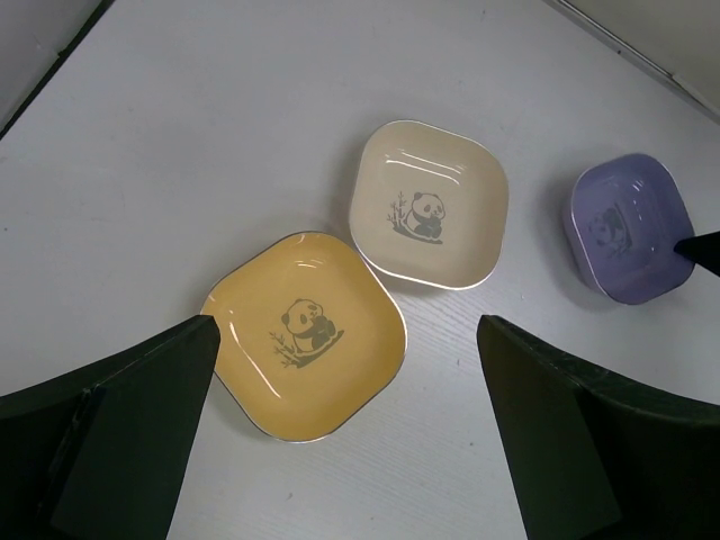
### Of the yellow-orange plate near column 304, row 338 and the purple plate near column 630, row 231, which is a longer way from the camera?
the purple plate

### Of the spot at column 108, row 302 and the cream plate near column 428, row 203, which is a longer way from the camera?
the cream plate near column 428, row 203

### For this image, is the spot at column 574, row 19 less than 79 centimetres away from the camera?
yes

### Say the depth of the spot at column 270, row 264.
34.7 centimetres

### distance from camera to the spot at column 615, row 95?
49.9 centimetres

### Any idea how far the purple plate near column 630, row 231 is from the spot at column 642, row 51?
24.9 centimetres

